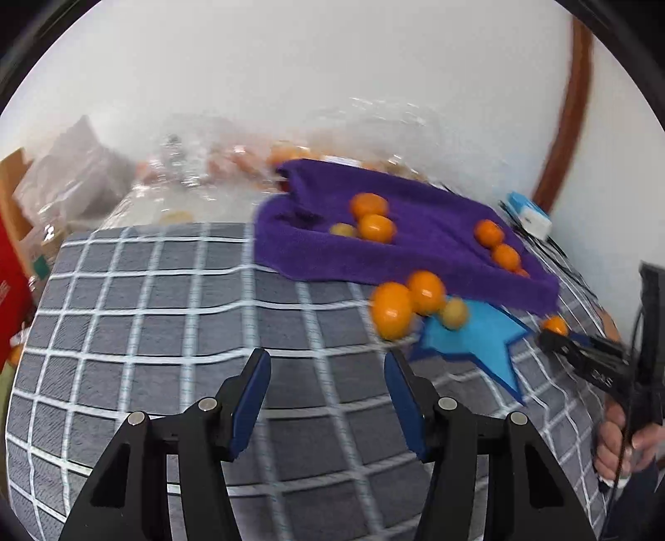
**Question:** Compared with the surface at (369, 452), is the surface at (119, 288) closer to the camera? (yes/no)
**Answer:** no

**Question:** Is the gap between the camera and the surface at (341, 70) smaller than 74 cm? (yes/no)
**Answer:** yes

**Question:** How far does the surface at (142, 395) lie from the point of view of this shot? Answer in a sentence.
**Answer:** The depth is 10.9 cm.

